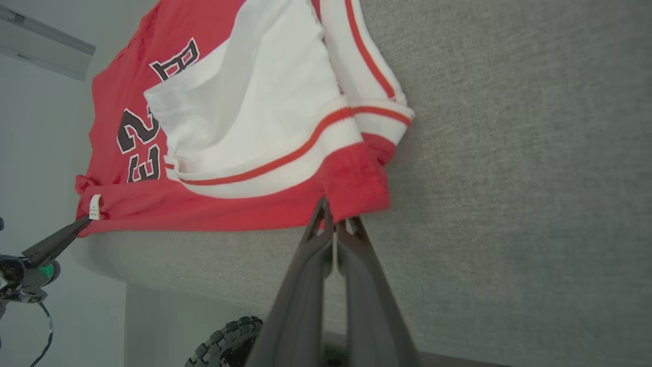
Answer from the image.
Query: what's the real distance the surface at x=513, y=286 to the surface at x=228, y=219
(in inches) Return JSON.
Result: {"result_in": 6.6}
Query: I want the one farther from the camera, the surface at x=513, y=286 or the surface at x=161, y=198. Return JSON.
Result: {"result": "surface at x=161, y=198"}
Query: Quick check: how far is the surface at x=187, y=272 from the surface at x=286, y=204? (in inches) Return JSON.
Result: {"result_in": 5.7}
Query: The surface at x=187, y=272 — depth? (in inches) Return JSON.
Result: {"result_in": 8.9}
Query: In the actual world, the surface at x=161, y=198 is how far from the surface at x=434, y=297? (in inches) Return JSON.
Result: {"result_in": 9.1}
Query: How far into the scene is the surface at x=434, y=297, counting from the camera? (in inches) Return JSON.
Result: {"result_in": 4.5}
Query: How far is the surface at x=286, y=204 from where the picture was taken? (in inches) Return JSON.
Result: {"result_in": 5.9}
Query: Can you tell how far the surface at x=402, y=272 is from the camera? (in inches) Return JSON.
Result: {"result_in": 4.8}
